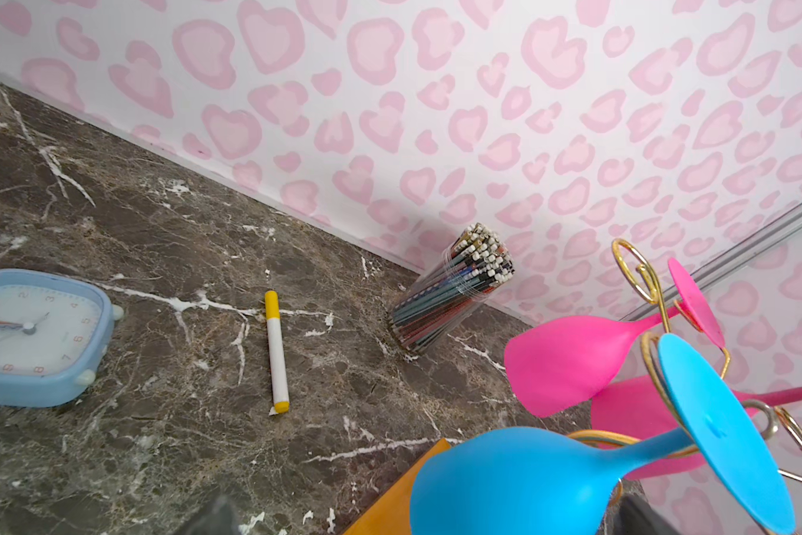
To grab the light blue clock, should the gripper head right or left in the camera's view?
left
Gripper shoves the light blue clock sideways, camera view: which way does it go, left or right?
left
